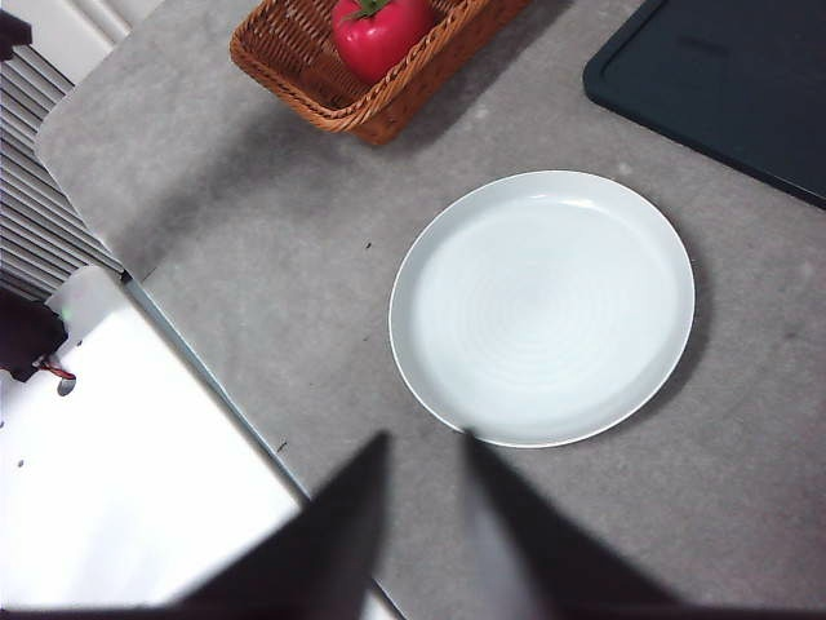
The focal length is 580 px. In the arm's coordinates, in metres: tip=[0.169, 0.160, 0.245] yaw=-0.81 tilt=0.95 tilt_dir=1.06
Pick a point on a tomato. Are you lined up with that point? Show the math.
Tomato: at (374, 31)
Spot straight below the gripper: (581, 564)
Gap right in the image ≈ -0.097 m
Gap up in the image ≈ 0.363 m
Image right, in the arm's axes = (cos(yaw), sin(yaw)) = (cos(-0.81), sin(-0.81)) = (0.689, -0.724)
Image up, in the arm's axes = (-sin(yaw), cos(yaw)) = (0.724, 0.689)
Move = gap right · image right + gap up · image up = -0.097 · (0.689, -0.724) + 0.363 · (0.724, 0.689) = (0.196, 0.320) m
Target = tip + move = (0.169, 0.160) + (0.196, 0.320) = (0.365, 0.480) m
Distance to move = √(0.196² + 0.320²) = 0.375 m
Lined up (within 0.02 m)? 0.375 ≥ 0.02, so no
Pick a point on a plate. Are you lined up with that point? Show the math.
Plate: at (543, 296)
Spot straight below the gripper: (581, 564)
Gap right in the image ≈ -0.003 m
Gap up in the image ≈ 0.155 m
Image right, in the arm's axes = (cos(yaw), sin(yaw)) = (cos(-0.81), sin(-0.81)) = (0.689, -0.724)
Image up, in the arm's axes = (-sin(yaw), cos(yaw)) = (0.724, 0.689)
Move = gap right · image right + gap up · image up = -0.003 · (0.689, -0.724) + 0.155 · (0.724, 0.689) = (0.110, 0.109) m
Target = tip + move = (0.169, 0.160) + (0.110, 0.109) = (0.279, 0.269) m
Distance to move = √(0.110² + 0.109²) = 0.155 m
Lined up (within 0.02 m)? 0.155 ≥ 0.02, so no
